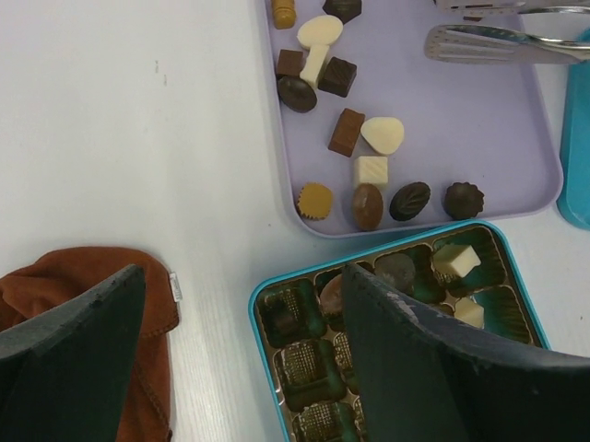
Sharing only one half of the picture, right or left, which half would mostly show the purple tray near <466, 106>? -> right
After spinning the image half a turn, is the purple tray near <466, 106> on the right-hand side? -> no
